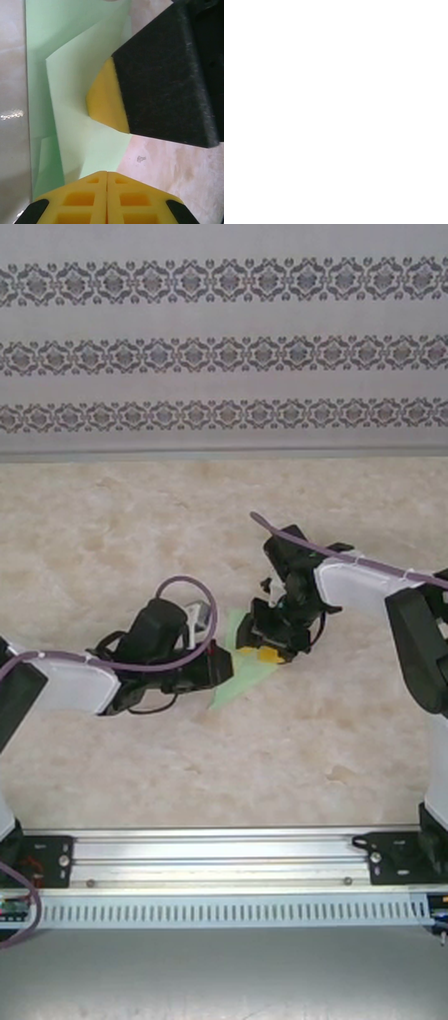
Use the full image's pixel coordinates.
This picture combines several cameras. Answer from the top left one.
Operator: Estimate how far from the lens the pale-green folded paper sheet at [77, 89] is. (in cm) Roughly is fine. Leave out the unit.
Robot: 12
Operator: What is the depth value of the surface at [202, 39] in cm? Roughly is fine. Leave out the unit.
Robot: 6
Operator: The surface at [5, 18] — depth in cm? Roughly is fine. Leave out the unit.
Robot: 9
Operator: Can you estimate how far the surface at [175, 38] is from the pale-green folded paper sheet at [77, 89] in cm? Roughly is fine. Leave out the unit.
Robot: 7
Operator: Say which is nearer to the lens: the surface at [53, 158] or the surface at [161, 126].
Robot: surface at [161, 126]
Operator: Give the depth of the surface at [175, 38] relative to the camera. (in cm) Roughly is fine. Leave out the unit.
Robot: 6
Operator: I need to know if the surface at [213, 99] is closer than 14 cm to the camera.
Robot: Yes.
